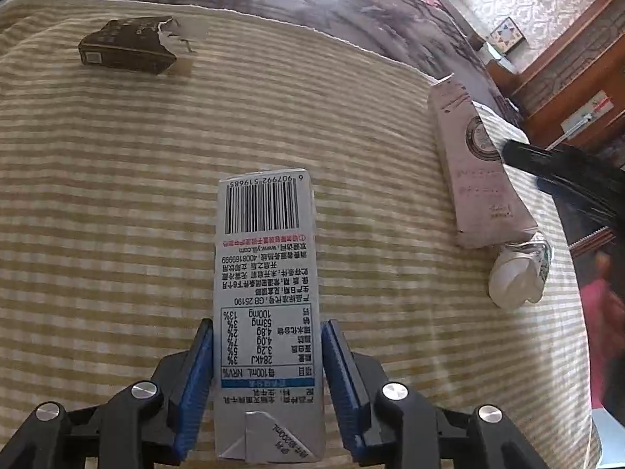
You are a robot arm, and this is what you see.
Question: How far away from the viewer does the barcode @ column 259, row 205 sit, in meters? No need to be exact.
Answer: 0.13 meters.

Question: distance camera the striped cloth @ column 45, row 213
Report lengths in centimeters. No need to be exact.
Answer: 15 centimeters.

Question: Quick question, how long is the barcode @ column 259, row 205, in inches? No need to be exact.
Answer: 1 inch.

